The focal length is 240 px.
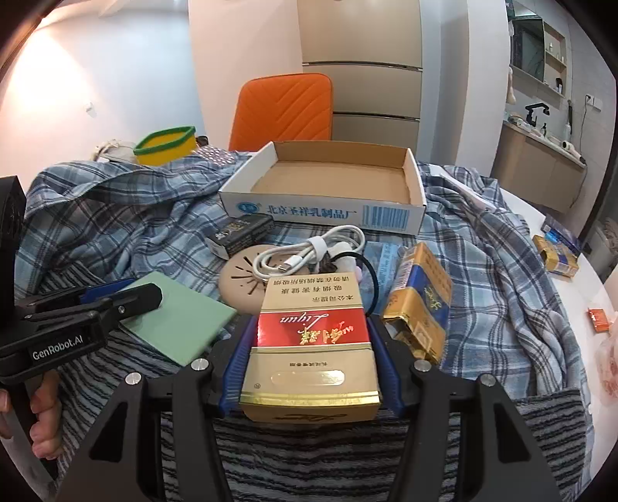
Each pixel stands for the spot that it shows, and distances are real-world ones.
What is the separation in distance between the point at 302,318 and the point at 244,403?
5.0 centimetres

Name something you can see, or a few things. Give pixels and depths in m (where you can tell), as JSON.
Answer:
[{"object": "round beige disc", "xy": [241, 286], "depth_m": 0.193}, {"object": "white cable", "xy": [309, 251]}, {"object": "striped towel", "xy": [317, 460], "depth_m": 0.082}, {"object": "blue-and-gold pack", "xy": [421, 297], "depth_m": 0.141}, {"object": "black box", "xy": [241, 232], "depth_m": 0.226}, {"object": "red-and-gold cigarette pack", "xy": [313, 348], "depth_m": 0.097}]

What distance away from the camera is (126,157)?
377 millimetres

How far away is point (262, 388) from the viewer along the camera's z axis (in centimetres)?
8.2

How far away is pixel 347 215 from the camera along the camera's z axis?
0.247 m

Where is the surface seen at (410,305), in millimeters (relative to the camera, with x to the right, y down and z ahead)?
(62, 29, 132)

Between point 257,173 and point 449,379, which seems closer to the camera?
point 449,379

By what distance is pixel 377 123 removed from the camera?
909mm

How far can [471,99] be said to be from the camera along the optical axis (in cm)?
73.6

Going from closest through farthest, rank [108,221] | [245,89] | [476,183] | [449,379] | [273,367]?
1. [449,379]
2. [273,367]
3. [108,221]
4. [476,183]
5. [245,89]

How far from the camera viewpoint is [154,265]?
0.763ft

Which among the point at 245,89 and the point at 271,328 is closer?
the point at 271,328

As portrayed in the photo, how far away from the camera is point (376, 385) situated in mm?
77

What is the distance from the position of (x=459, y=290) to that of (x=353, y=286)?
136 millimetres

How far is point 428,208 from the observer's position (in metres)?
0.284

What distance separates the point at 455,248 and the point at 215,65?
6.076ft

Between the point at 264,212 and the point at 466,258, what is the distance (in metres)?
0.239

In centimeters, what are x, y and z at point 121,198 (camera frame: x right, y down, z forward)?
(-24.5, -7.8, 23.2)
